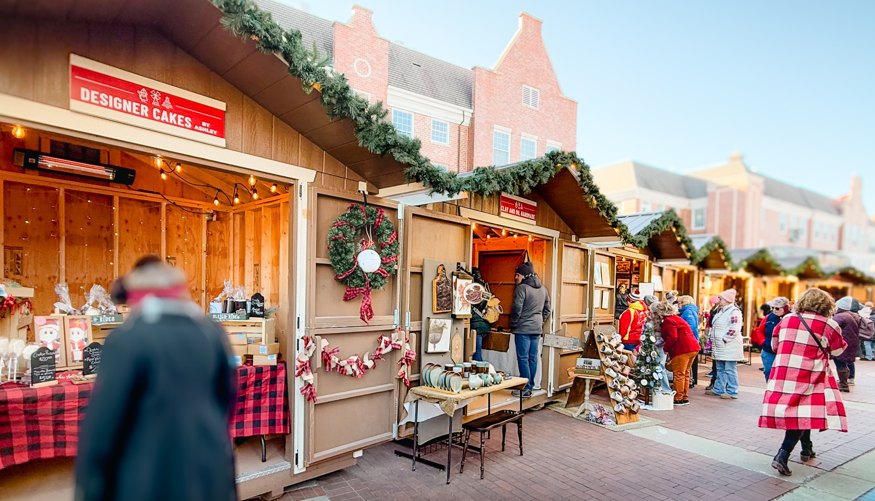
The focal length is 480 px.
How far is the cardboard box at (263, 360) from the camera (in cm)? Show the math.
Edge pixels: (252, 360), (277, 359)
Physical size ≈ 23.9 cm
Size in the image = √((277 − 252)² + (360 − 359)²) = 25 px
Distance = focal length × physical size / size in the image = 480 × 23.9 / 25 = 458.9 cm
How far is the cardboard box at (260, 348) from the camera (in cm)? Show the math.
Edge pixels: (247, 349), (279, 348)
Physical size ≈ 30.0 cm
Size in the image = √((279 − 247)² + (349 − 348)²) = 32 px
Distance = focal length × physical size / size in the image = 480 × 30.0 / 32 = 450.0 cm
